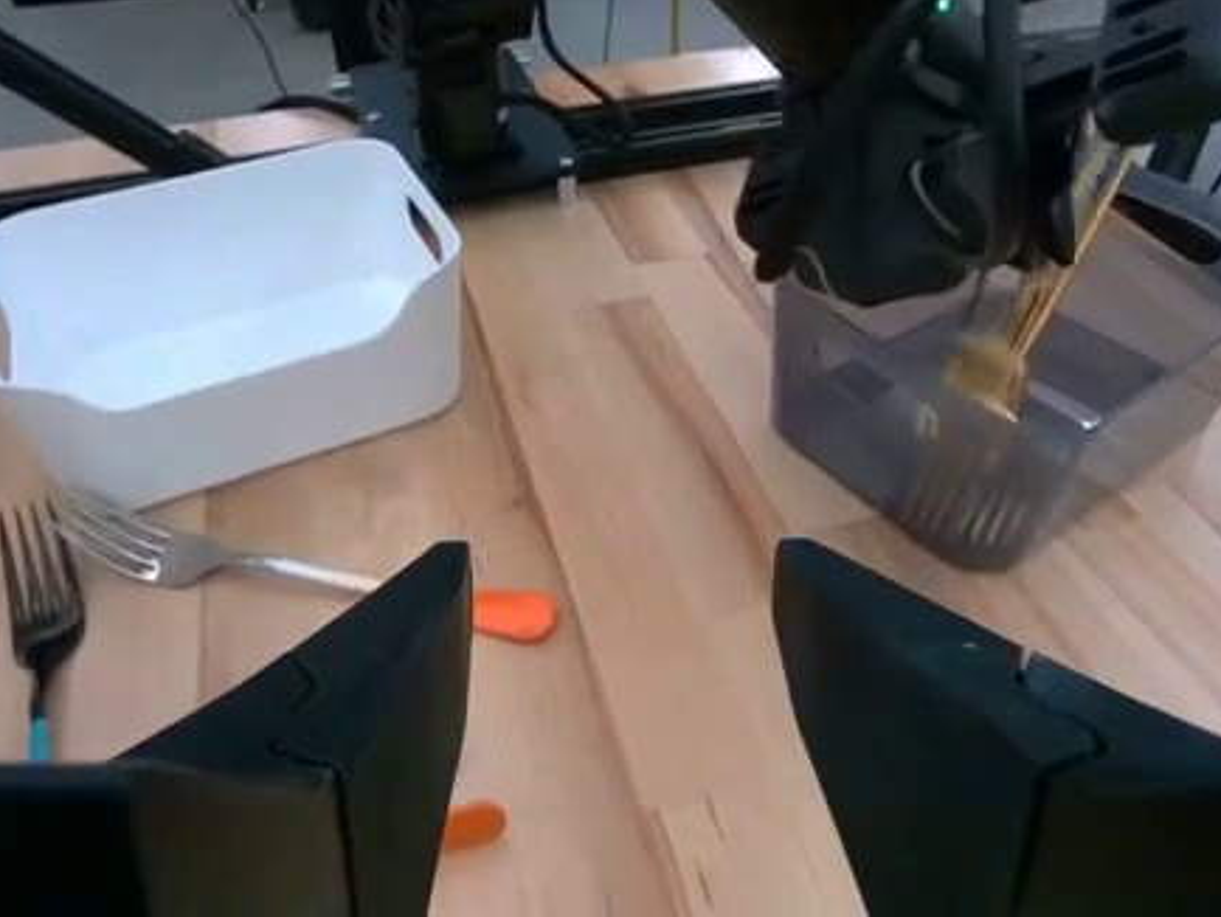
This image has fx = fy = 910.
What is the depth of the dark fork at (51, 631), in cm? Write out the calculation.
Actual span ≈ 2.7 cm
Endpoints: (11, 637), (83, 628)
Span in the image = √((83 − 11)² + (637 − 628)²) = 73 px
Depth = focal length × actual span ÷ span in the image = 910 × 2.7 ÷ 73 = 33.7 cm
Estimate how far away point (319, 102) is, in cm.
67.6
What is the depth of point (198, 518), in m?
0.38
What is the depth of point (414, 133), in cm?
58.9
